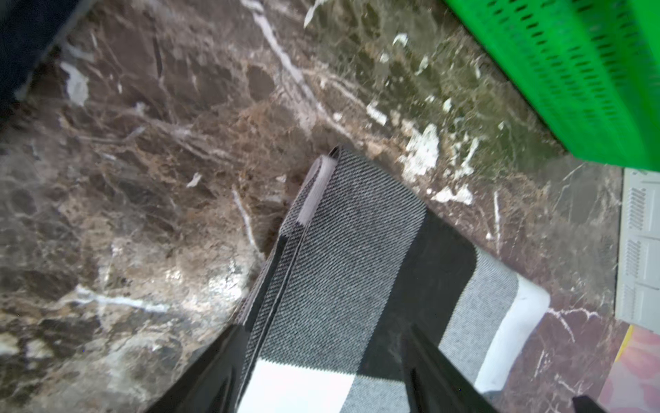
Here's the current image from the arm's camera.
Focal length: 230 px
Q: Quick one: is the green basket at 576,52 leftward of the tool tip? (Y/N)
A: N
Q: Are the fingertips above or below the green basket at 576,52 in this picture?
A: Below
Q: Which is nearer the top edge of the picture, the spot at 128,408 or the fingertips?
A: The fingertips
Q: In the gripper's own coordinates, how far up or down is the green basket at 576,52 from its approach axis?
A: Up: 10.3 centimeters
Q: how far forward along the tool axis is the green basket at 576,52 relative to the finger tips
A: 10.9 centimeters
